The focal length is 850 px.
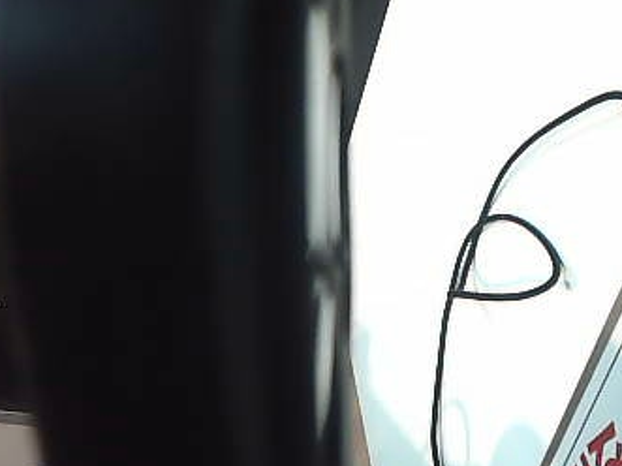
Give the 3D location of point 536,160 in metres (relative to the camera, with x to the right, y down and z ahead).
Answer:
(0.112, -0.036, 0.417)

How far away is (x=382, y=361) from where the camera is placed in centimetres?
62.4

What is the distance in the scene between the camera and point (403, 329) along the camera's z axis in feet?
1.938

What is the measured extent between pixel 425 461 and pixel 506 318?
0.125 meters

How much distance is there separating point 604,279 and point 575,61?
0.113 m

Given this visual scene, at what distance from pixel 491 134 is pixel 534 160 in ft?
0.221

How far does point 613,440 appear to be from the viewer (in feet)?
0.914

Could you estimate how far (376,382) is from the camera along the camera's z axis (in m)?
0.633

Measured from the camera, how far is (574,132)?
1.256ft

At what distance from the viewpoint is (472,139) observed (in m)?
0.514

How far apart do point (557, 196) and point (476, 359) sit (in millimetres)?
109

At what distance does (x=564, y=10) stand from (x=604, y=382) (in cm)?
20.5

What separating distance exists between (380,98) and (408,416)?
0.321m

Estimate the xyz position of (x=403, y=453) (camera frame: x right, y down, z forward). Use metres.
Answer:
(0.059, 0.140, 0.549)

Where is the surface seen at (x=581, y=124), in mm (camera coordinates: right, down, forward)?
(123, -49, 377)

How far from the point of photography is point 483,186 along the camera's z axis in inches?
18.95

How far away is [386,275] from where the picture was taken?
65.0cm

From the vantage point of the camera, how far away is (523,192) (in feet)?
1.400
